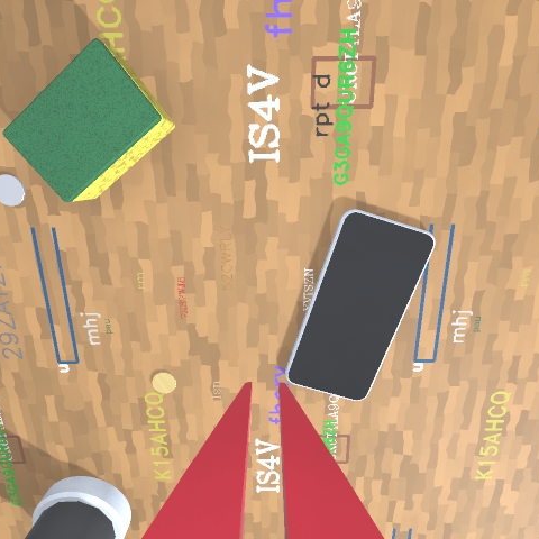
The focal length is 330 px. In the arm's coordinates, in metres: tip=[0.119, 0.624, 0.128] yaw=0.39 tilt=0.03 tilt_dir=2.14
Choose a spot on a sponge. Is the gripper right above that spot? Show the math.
Sponge: at (89, 125)
Going straight down, the gripper lands at: (267, 284)
Gap right in the image ≈ -0.111 m
Gap up in the image ≈ 0.116 m
Image right, in the arm's axes = (cos(yaw), sin(yaw)) = (cos(0.39), sin(0.39)) = (0.925, 0.380)
Image up, in the arm's axes = (-sin(yaw), cos(yaw)) = (-0.380, 0.925)
Move = gap right × image right + gap up × image up = -0.111 × (0.925, 0.380) + 0.116 × (-0.380, 0.925) = (-0.147, 0.065) m
Goal = tip + move = (0.119, 0.624) + (-0.147, 0.065) = (-0.028, 0.689) m
Distance to move = √((-0.147)² + 0.065²) = 0.161 m
Lined up (within 0.02 m)? 0.161 ≥ 0.02, so no
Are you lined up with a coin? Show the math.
Coin: at (164, 382)
Going straight down, the gripper lands at: (267, 284)
Gap right in the image ≈ -0.091 m
Gap up in the image ≈ -0.093 m
Image right, in the arm's axes = (cos(yaw), sin(yaw)) = (cos(0.39), sin(0.39)) = (0.925, 0.380)
Image up, in the arm's axes = (-sin(yaw), cos(yaw)) = (-0.380, 0.925)
Move = gap right × image right + gap up × image up = -0.091 × (0.925, 0.380) + (-0.093) × (-0.380, 0.925) = (-0.049, -0.121) m
Goal = tip + move = (0.119, 0.624) + (-0.049, -0.121) = (0.070, 0.503) m
Distance to move = √((-0.049)² + (-0.121)²) = 0.131 m
Lined up (within 0.02 m)? 0.131 ≥ 0.02, so no
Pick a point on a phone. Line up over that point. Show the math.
Phone: at (358, 303)
Going straight down, the gripper lands at: (267, 284)
Gap right in the image ≈ 0.075 m
Gap up in the image ≈ -0.013 m
Image right, in the arm's axes = (cos(yaw), sin(yaw)) = (cos(0.39), sin(0.39)) = (0.925, 0.380)
Image up, in the arm's axes = (-sin(yaw), cos(yaw)) = (-0.380, 0.925)
Move = gap right × image right + gap up × image up = 0.075 × (0.925, 0.380) + (-0.013) × (-0.380, 0.925) = (0.074, 0.016) m
Goal = tip + move = (0.119, 0.624) + (0.074, 0.016) = (0.193, 0.640) m
Distance to move = √(0.074² + 0.016²) = 0.076 m
Lined up already (within 0.02 m)? 0.076 ≥ 0.02, so no
